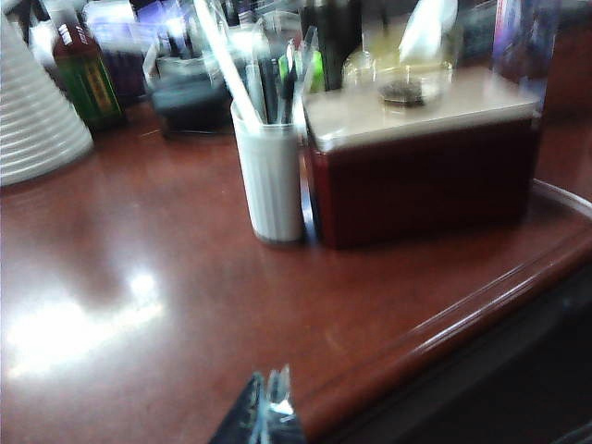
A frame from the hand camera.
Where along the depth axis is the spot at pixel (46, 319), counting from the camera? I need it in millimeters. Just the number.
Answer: 302
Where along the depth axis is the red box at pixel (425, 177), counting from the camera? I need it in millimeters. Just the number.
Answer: 294
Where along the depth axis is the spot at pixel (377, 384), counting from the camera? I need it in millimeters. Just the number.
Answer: 230
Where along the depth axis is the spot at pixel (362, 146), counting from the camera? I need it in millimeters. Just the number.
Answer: 276
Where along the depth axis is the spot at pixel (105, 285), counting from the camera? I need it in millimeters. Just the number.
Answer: 325
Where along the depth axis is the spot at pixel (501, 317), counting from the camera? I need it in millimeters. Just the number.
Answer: 261
